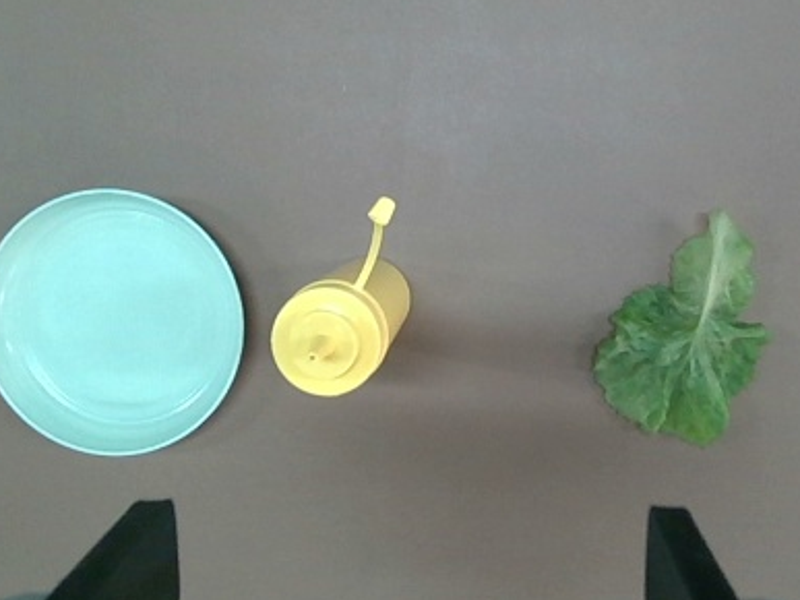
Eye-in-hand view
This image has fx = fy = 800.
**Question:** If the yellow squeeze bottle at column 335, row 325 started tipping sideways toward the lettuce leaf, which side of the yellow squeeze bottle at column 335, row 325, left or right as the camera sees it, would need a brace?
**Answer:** right

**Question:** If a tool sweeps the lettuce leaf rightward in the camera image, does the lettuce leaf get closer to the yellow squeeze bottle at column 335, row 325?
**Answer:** no

